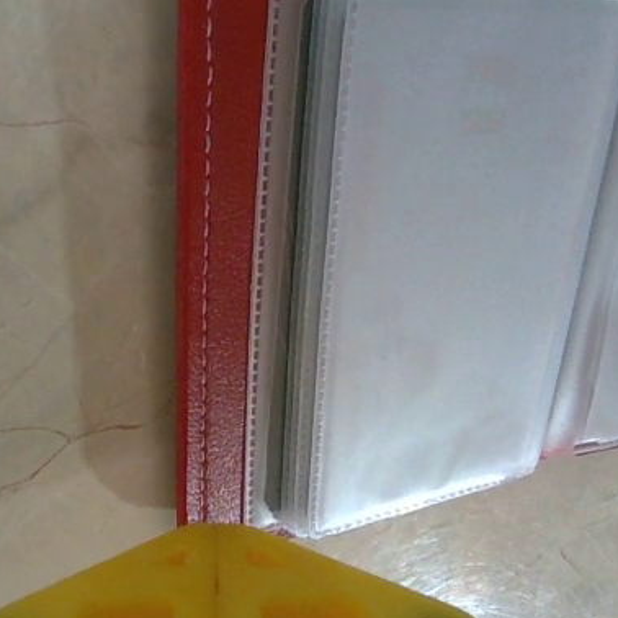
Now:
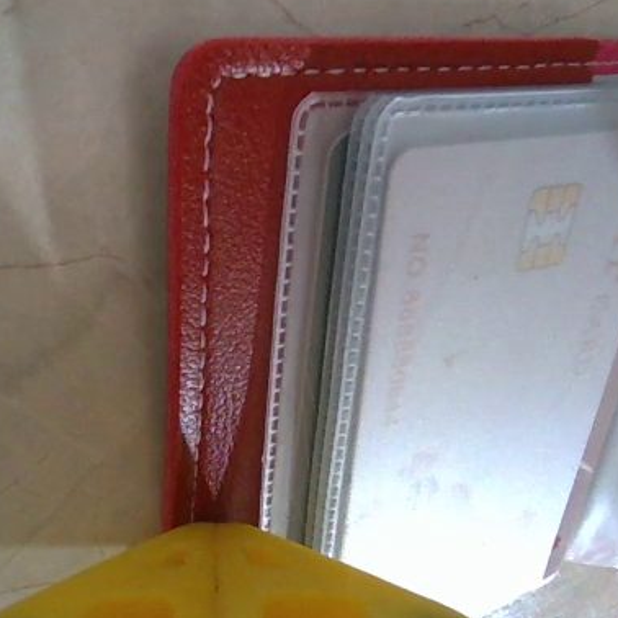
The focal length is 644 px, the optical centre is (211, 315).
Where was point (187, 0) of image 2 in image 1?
out of view
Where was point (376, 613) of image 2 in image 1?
on the gripper
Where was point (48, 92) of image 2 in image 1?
out of view
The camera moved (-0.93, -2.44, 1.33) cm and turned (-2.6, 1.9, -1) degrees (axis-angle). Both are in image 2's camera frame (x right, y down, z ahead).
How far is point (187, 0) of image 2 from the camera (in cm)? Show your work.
Same point in image 1: out of view, so can't triangulate
Depth by eye: about 6.5 cm
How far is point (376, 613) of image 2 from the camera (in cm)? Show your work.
Same point in image 1: it moves with the camera, so can't triangulate
Depth by eye: about 6.5 cm
